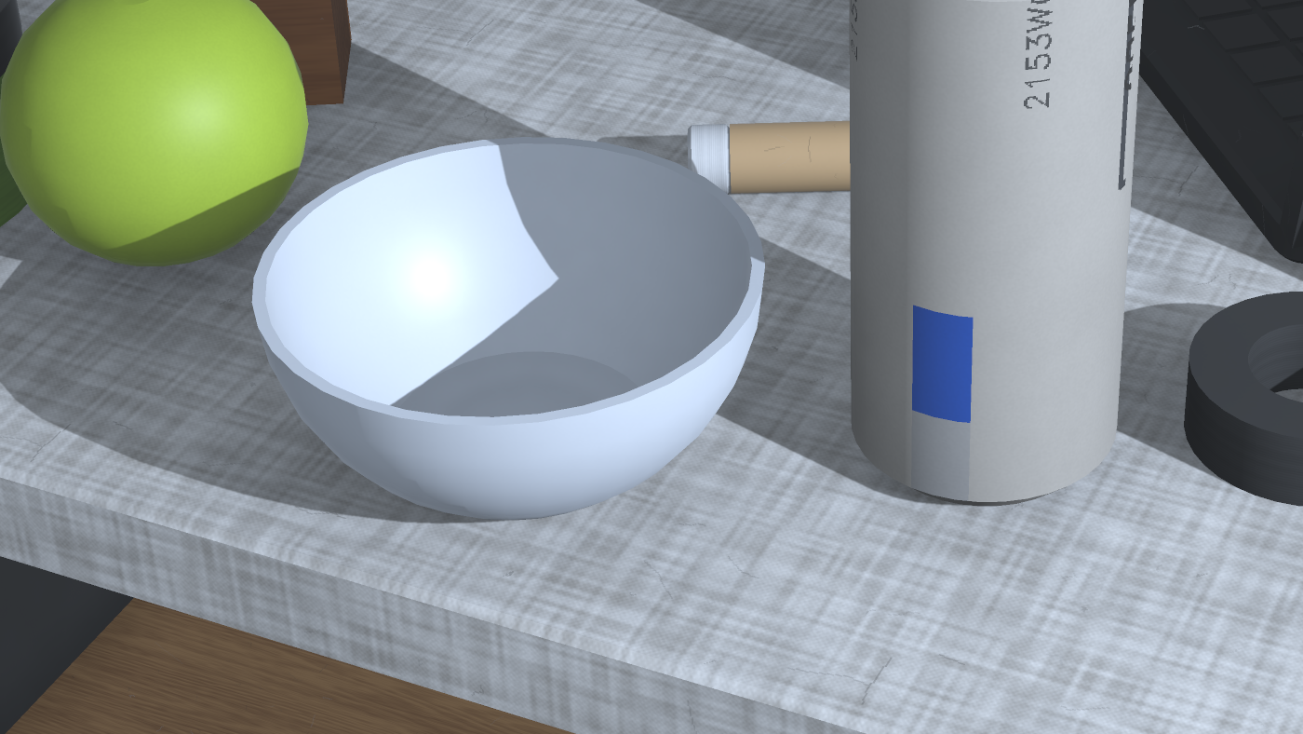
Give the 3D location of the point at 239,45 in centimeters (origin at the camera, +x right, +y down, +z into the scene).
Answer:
(-10.3, -8.0, 73.6)

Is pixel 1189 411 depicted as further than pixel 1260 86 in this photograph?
No

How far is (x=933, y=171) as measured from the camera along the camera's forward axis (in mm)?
618

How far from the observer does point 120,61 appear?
0.723m

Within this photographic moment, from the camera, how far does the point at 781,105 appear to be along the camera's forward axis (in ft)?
2.695

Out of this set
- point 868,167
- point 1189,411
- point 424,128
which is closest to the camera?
point 868,167

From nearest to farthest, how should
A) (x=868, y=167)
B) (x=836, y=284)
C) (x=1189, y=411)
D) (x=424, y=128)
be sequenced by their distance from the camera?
(x=868, y=167) < (x=1189, y=411) < (x=836, y=284) < (x=424, y=128)

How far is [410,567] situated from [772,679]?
0.090 meters

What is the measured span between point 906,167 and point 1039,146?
2.9 centimetres

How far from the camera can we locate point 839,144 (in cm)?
77.2

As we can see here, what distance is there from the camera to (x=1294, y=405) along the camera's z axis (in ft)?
2.191

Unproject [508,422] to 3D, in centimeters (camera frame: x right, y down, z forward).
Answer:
(-3.0, 1.2, 62.3)

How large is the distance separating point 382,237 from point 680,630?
0.133 meters

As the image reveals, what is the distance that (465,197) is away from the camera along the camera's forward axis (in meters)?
0.719

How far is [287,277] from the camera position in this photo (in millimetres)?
686

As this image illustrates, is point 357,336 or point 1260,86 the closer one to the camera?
point 357,336

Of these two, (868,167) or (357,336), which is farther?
(357,336)

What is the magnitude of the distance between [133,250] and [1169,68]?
284mm

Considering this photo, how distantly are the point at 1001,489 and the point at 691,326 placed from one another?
0.088 m

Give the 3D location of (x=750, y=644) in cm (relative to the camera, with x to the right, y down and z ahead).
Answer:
(2.1, 6.0, 63.9)

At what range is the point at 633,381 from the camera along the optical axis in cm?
70.9

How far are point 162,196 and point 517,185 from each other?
8.8cm

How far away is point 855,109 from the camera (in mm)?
632
